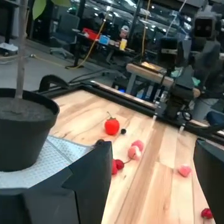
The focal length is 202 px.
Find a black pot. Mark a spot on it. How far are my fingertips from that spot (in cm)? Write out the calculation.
Where the fingertips would meet: pixel (151, 149), depth ≈ 11.0 cm
Black pot: pixel (10, 127), depth ≈ 26.3 cm
Forward = object depth - fingertip depth = 26.3 - 11.0 = 15.3 cm
Right of the fingertips ≈ -17.1 cm
Down from the fingertips ≈ -0.2 cm
Distance = √(forward² + right² + down²) = √(15.3² + (-17.1)² + (-0.2)²) = 22.9 cm
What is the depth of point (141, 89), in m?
3.07
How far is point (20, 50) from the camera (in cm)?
27.6
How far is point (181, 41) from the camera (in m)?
0.44
